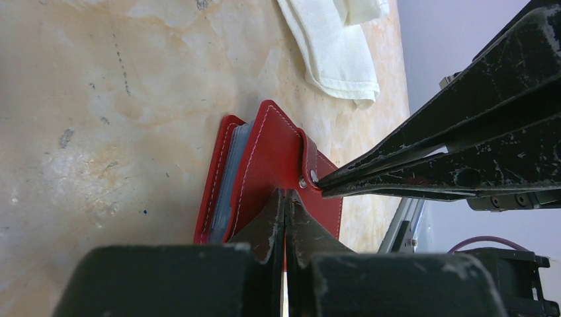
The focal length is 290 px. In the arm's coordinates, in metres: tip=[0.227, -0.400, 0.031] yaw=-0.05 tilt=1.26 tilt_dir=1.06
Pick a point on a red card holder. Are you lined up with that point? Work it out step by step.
Red card holder: at (283, 160)
Going straight down, the gripper lands at: (285, 195)
Error right in the picture ≈ 0.000 m
Error up in the picture ≈ 0.019 m
Picture right, in the arm's axes = (cos(yaw), sin(yaw)) = (cos(-0.05), sin(-0.05)) = (0.999, -0.050)
Picture up, in the arm's axes = (-sin(yaw), cos(yaw)) = (0.050, 0.999)
Move = error right × picture right + error up × picture up = 0.000 × (0.999, -0.050) + 0.019 × (0.050, 0.999) = (0.001, 0.019) m
Goal = tip + move = (0.227, -0.400) + (0.001, 0.019) = (0.228, -0.381) m
Distance to move = √(0.001² + 0.019²) = 0.019 m
Lined up (within 0.02 m)? 0.019 < 0.02, so yes
